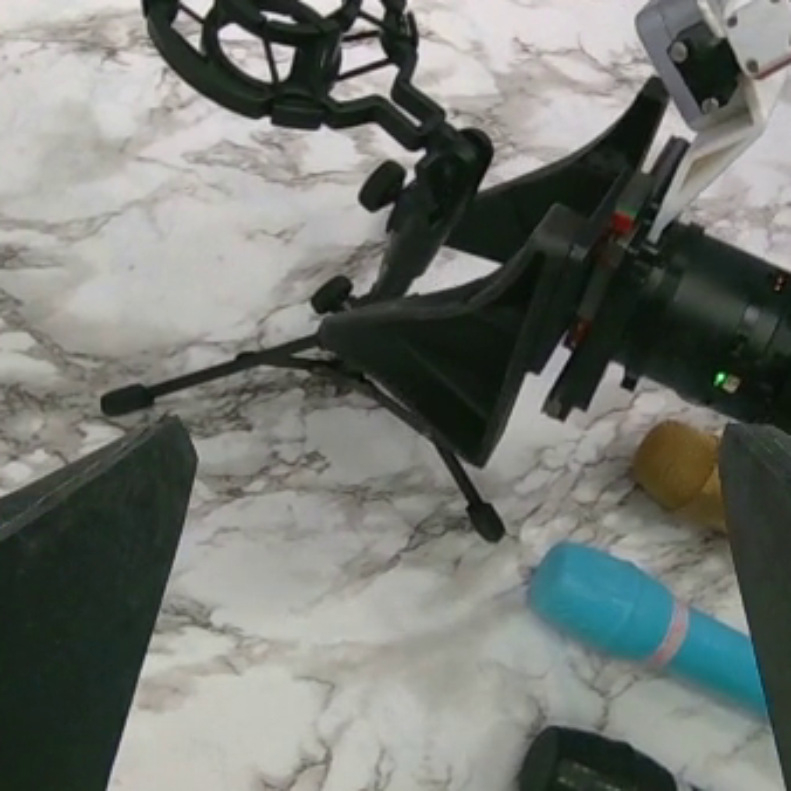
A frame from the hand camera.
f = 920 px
[INFO] fingertip distance (the mic at (583, 780)) (inches): 11.7
[INFO] Euclidean distance to the blue microphone from fingertips (inches): 11.9
